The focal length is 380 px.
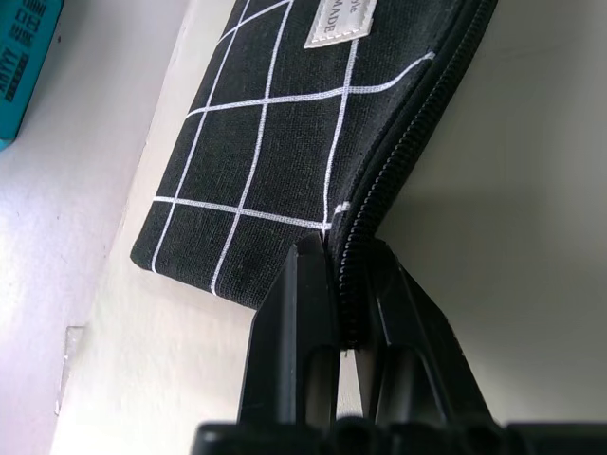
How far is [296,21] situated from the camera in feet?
0.44

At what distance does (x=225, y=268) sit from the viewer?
12.6 cm

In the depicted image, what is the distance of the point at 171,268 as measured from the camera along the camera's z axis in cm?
14.6

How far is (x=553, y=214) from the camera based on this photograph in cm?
8.8

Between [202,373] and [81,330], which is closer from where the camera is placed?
[202,373]

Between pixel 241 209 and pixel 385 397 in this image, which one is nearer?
pixel 385 397

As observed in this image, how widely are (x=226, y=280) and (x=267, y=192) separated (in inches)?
1.28

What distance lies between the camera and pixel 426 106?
0.259ft

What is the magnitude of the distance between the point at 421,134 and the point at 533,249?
0.04 meters

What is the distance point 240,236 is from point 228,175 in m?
0.03

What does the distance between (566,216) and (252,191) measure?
3.51 inches

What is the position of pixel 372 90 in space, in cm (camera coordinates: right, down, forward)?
(1.8, -3.7, 9.8)

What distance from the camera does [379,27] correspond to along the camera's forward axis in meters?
0.10

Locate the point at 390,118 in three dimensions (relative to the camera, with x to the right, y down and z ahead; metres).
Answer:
(0.019, -0.024, 0.081)

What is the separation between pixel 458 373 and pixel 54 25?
0.44 meters

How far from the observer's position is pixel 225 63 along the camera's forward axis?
0.16m

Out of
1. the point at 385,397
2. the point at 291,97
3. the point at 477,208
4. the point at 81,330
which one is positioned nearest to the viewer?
the point at 385,397

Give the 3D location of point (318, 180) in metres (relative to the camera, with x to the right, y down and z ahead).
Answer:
(0.004, -0.014, 0.109)

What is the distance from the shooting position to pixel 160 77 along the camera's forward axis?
23.5cm

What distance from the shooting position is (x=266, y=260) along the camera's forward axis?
11.7 centimetres

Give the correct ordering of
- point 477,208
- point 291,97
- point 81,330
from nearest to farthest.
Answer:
point 477,208 → point 291,97 → point 81,330

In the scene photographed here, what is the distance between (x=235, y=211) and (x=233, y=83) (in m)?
0.06

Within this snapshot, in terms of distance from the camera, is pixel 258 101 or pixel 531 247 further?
pixel 258 101
